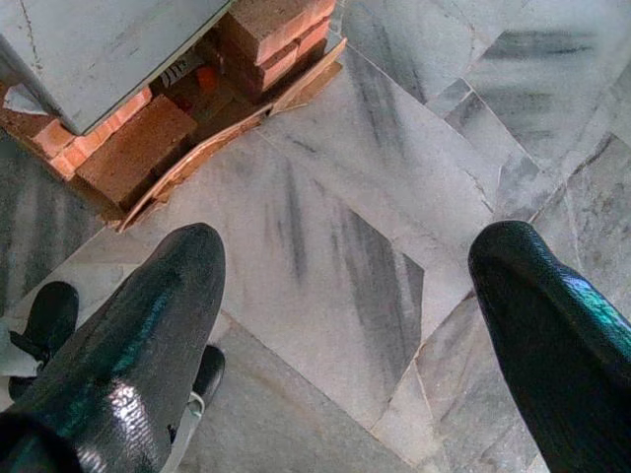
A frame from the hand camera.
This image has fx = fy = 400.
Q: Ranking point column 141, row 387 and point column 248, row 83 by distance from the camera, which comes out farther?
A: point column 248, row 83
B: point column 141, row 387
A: A
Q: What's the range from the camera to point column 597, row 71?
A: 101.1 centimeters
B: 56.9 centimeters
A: A
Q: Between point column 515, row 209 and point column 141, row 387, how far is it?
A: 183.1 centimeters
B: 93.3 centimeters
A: B
